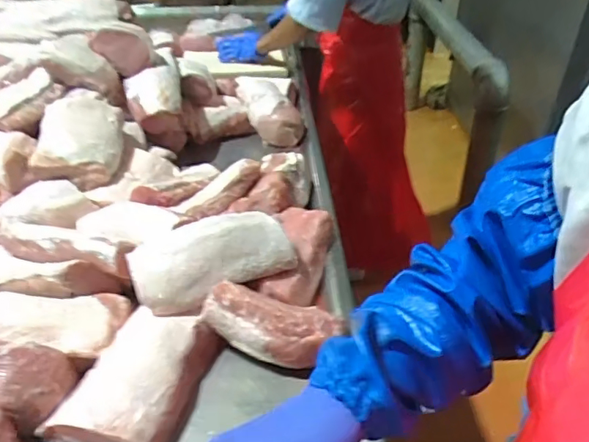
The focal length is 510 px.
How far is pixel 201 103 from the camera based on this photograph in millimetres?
1122

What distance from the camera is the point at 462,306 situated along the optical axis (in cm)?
34.2

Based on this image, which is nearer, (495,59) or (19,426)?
(19,426)

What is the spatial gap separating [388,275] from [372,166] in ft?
1.51

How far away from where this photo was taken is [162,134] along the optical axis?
108.1cm

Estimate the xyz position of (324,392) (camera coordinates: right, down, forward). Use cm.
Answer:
(1.8, 10.4, 30.8)

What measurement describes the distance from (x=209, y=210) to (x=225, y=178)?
0.08 meters

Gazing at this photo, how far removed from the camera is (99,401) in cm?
56.9

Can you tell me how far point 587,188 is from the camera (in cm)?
24.7

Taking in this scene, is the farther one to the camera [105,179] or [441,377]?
[105,179]

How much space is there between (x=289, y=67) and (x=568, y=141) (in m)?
1.28

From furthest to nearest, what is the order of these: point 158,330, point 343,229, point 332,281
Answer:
point 343,229
point 332,281
point 158,330

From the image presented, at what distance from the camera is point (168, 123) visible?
1.05 meters

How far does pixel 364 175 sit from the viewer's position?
5.428ft

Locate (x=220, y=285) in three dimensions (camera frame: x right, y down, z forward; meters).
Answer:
(-0.093, 0.081, 0.645)

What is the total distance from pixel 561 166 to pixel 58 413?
551mm

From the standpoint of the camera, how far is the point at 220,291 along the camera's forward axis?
2.094 feet

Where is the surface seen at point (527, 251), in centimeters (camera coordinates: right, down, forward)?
(15.5, 2.0, 33.1)

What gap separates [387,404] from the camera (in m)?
0.30

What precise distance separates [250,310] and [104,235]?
253 millimetres

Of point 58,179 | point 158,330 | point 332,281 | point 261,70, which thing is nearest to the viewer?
point 158,330

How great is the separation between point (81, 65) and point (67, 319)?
1.784 ft
